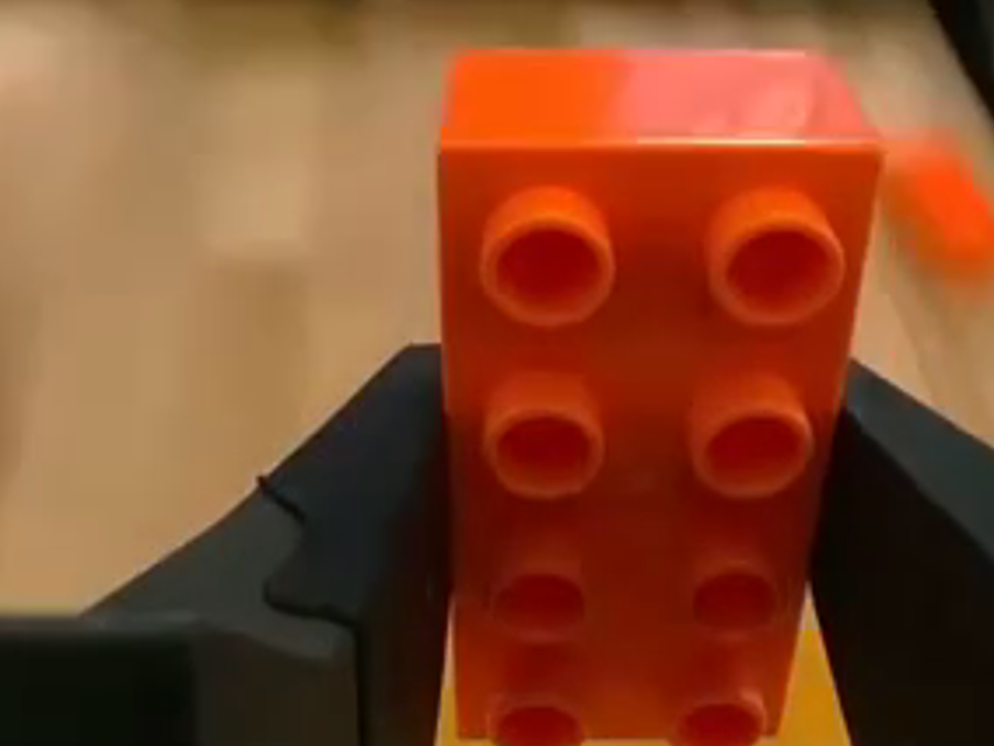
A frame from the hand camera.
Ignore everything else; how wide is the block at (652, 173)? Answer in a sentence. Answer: I'd put it at 0.031m.
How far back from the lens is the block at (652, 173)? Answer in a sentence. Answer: It's 0.080m away.
